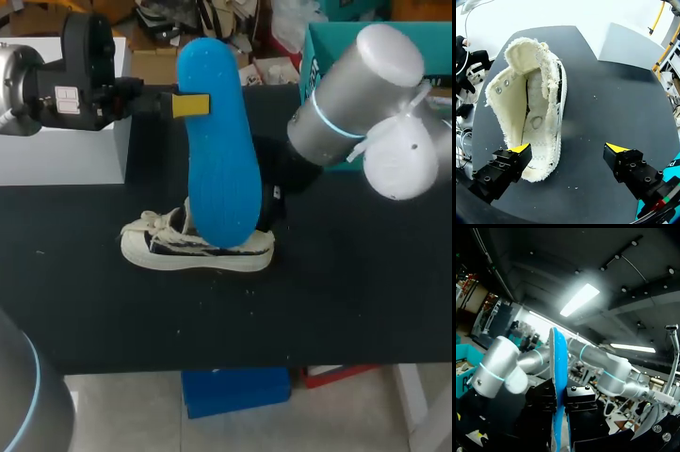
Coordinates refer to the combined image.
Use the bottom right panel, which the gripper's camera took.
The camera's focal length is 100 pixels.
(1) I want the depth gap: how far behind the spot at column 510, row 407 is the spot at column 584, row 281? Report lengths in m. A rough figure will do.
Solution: 1.7m
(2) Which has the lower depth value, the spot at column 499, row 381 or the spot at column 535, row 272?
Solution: the spot at column 499, row 381
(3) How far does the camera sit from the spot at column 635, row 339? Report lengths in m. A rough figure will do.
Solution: 3.2m
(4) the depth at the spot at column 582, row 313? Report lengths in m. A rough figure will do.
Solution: 3.5m
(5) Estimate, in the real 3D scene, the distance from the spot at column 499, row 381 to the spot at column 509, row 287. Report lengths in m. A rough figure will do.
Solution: 4.4m
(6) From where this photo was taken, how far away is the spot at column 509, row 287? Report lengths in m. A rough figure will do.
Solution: 3.2m
